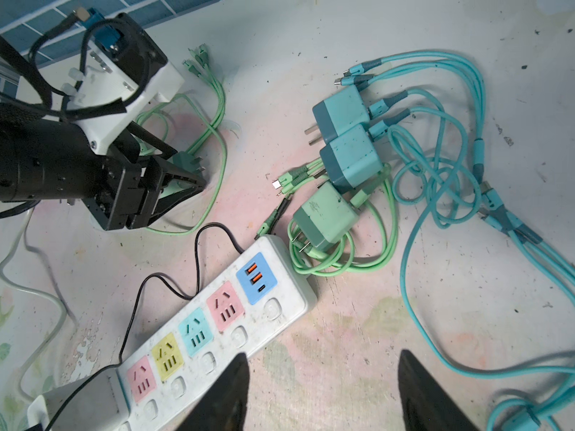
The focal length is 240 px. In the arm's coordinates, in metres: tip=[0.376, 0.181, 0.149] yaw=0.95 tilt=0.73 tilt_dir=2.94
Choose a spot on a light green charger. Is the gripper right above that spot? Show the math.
Light green charger: at (324, 220)
Spot straight below the gripper: (368, 313)
Error right in the picture ~ -0.029 m
Error up in the picture ~ 0.074 m
Picture right, in the arm's axes = (cos(yaw), sin(yaw)) = (cos(0.95), sin(0.95)) = (0.582, 0.813)
Picture up, in the arm's axes = (-sin(yaw), cos(yaw)) = (-0.813, 0.582)
Move = error right * picture right + error up * picture up = -0.029 * (0.582, 0.813) + 0.074 * (-0.813, 0.582) = (-0.077, 0.019) m
Goal = tip + move = (0.376, 0.181) + (-0.077, 0.019) = (0.299, 0.200) m
Distance to move = sqrt((-0.077)**2 + 0.019**2) = 0.079 m
Lined up (within 0.02 m)? 0.079 >= 0.02, so no
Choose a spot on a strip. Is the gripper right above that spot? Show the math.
Strip: at (230, 317)
Spot straight below the gripper: (368, 313)
Error right in the picture ~ -0.125 m
Error up in the picture ~ -0.004 m
Picture right, in the arm's axes = (cos(yaw), sin(yaw)) = (cos(0.95), sin(0.95)) = (0.582, 0.813)
Picture up, in the arm's axes = (-sin(yaw), cos(yaw)) = (-0.813, 0.582)
Move = error right * picture right + error up * picture up = -0.125 * (0.582, 0.813) + (-0.004) * (-0.813, 0.582) = (-0.069, -0.104) m
Goal = tip + move = (0.376, 0.181) + (-0.069, -0.104) = (0.307, 0.077) m
Distance to move = sqrt((-0.069)**2 + (-0.104)**2) = 0.125 m
Lined up (within 0.02 m)? 0.125 >= 0.02, so no
